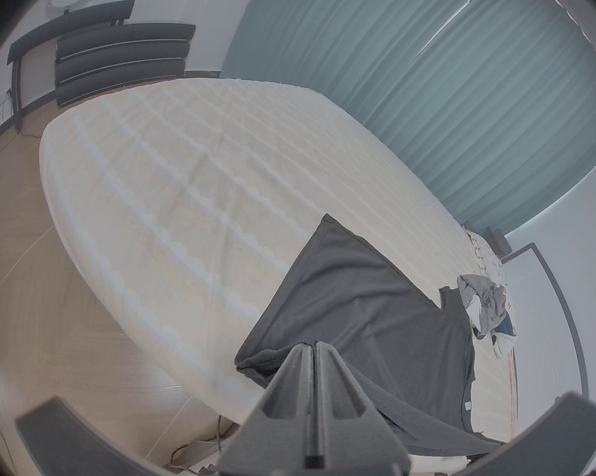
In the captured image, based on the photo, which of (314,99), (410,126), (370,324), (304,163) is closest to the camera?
(370,324)

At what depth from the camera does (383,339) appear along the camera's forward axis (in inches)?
9.91

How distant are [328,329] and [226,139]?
0.40m

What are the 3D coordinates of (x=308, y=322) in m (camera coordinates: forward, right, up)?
(0.218, 0.013, -0.106)

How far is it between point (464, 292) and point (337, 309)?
585 millimetres

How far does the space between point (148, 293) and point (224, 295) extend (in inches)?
3.32

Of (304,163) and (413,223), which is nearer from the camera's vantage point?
(304,163)

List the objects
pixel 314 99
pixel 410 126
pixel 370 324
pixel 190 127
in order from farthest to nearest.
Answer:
pixel 410 126, pixel 314 99, pixel 190 127, pixel 370 324

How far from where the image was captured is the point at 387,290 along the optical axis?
0.32 m

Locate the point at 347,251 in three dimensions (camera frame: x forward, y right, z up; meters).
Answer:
(0.322, 0.088, -0.024)

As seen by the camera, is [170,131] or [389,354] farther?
[170,131]

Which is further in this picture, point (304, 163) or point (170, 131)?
point (304, 163)

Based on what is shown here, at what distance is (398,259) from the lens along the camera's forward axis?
0.40 metres

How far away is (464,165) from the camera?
1.11 m

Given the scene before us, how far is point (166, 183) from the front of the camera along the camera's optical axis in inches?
9.22

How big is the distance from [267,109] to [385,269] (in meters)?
0.58

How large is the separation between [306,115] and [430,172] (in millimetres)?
1235

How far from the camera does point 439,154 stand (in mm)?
1182

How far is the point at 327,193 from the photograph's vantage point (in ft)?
1.34

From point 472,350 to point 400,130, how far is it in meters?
1.53

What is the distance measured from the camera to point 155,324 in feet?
0.49

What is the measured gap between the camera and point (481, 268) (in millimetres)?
827

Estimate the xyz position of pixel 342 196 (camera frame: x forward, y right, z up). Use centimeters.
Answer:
(43.2, 10.4, 10.0)
